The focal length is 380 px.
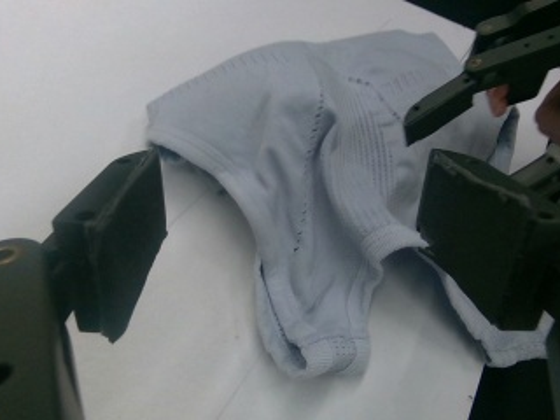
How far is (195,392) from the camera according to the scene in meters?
0.189

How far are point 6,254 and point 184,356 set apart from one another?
146 millimetres

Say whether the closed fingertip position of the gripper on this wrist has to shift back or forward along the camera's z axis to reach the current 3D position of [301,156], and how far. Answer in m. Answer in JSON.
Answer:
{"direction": "forward", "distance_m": 0.115}

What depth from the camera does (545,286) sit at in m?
0.080

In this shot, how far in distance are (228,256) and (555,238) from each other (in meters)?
0.183

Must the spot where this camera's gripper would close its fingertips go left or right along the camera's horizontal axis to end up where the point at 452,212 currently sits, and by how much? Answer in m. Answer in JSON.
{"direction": "right", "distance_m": 0.042}

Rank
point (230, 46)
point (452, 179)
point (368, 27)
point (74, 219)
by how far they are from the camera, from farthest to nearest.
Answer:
point (368, 27) > point (230, 46) > point (452, 179) > point (74, 219)

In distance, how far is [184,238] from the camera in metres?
0.236

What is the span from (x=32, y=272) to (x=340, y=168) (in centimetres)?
18.4

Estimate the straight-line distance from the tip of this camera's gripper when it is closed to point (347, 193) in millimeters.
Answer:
118

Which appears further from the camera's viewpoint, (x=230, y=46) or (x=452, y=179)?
(x=230, y=46)

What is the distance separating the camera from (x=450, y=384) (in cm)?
21.5

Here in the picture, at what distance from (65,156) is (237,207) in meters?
0.123

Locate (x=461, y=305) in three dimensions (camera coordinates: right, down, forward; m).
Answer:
(0.110, 0.058, 0.234)

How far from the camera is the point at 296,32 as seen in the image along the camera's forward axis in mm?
388

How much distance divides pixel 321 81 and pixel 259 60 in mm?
43

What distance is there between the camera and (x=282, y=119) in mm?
220

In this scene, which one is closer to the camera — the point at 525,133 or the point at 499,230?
the point at 499,230

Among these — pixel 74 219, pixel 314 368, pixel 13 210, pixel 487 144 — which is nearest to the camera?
pixel 74 219

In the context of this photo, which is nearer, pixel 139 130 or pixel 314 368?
pixel 314 368

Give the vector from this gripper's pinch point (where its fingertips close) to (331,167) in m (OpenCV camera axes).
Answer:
(0.029, -0.020, 0.116)

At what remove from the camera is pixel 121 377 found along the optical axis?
0.186 m

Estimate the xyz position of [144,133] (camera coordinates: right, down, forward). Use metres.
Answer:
(-0.101, -0.057, 0.279)

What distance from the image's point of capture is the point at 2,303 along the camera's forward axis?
0.186 feet

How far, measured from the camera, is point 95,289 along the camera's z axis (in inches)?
2.92

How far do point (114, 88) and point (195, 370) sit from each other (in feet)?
0.743

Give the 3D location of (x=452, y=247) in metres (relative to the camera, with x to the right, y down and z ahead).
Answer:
(0.044, 0.010, 0.097)
